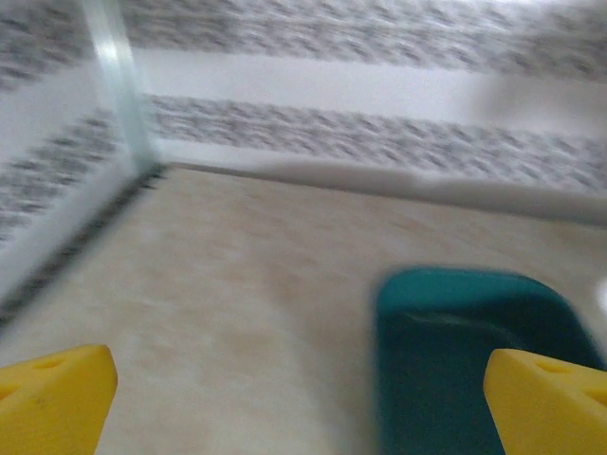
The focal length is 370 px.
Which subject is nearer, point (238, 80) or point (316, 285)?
point (316, 285)

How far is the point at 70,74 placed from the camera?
1.482 feet

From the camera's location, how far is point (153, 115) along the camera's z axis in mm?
559

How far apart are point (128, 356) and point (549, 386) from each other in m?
0.342

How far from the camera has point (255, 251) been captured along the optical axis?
1.444 ft

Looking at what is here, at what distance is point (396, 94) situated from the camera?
46.0 cm

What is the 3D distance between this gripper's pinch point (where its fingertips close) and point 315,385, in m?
0.242

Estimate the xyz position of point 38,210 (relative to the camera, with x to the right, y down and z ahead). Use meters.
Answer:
(-0.308, -0.023, 0.439)

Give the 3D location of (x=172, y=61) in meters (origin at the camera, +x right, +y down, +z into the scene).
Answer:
(-0.168, -0.228, 0.499)

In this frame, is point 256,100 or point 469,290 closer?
point 469,290

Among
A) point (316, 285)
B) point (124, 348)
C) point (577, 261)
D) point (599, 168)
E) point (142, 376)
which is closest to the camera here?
point (142, 376)

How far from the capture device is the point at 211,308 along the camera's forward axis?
0.377 metres

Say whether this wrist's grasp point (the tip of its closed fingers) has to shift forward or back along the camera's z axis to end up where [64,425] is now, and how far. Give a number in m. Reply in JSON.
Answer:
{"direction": "back", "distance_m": 0.018}

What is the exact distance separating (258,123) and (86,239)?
0.908 feet

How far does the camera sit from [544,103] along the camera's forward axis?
42.6cm

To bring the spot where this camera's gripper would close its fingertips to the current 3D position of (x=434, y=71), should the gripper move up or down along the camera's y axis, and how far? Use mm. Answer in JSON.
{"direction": "up", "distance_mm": 220}

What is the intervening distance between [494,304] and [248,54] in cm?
40.2

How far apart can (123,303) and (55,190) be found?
0.191 m

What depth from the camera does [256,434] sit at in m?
0.285

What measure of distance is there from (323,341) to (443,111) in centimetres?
31.6

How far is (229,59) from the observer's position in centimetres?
48.0

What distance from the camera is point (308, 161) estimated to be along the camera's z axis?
546mm

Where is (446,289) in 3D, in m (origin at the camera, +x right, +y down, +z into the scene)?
(0.135, 0.053, 0.337)

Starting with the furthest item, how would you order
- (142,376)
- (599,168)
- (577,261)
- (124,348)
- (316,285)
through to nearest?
(599,168) → (577,261) → (316,285) → (124,348) → (142,376)

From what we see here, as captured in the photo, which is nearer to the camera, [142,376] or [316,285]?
[142,376]

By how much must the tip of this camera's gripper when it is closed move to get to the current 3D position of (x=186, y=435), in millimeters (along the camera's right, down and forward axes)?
(-86, 123, 190)

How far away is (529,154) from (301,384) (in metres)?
0.396
